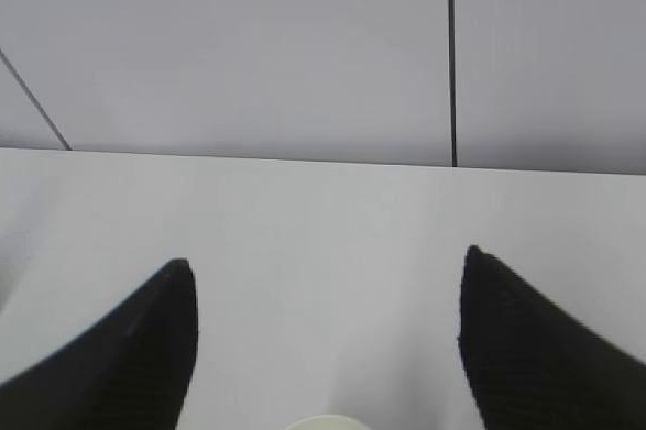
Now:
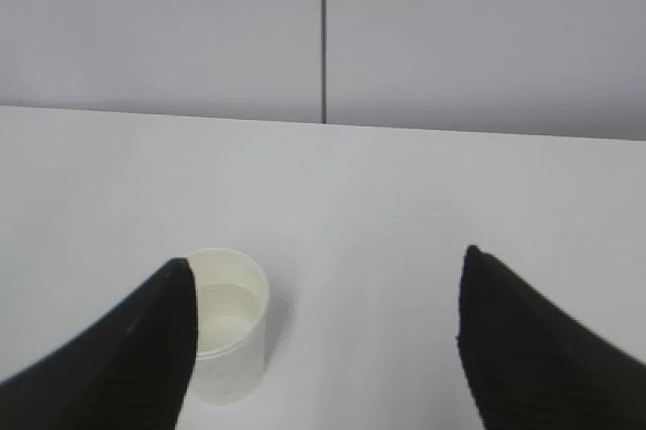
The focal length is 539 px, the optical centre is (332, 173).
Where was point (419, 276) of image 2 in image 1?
hidden
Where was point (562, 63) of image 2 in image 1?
out of view
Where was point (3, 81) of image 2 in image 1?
[124, 122]
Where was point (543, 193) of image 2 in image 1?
out of view
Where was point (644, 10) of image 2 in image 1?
out of view
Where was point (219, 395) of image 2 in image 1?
out of view
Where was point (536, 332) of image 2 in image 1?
on the gripper
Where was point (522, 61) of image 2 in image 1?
out of view
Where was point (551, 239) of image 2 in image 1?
out of view
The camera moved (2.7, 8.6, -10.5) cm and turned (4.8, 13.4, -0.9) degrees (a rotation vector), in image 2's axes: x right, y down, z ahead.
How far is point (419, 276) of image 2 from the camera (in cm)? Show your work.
In image 1: hidden, so can't triangulate
Depth by eye ≈ 43.6 cm
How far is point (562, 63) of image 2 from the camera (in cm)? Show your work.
In image 1: out of view, so can't triangulate
Depth by eye ≈ 53.3 cm
